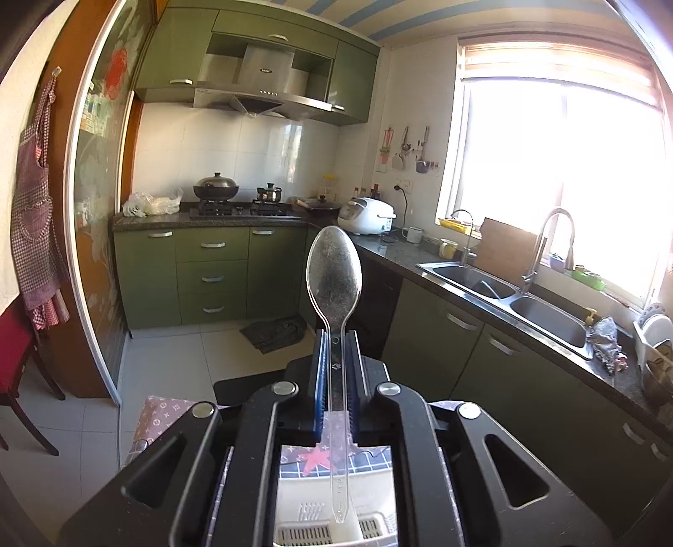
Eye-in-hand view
Out of the point at (283, 297) and the point at (377, 316), the one further from the camera is the point at (283, 297).
In the comparison between the point at (454, 67) and the point at (541, 261), the closer to the camera is the point at (541, 261).
Measured from the camera, the point at (257, 123) is 1.75 m away.
From where the picture was taken, the point at (261, 309) is about 1.81 m away.
From the lens, the point at (412, 140) is about 1.58 m away.
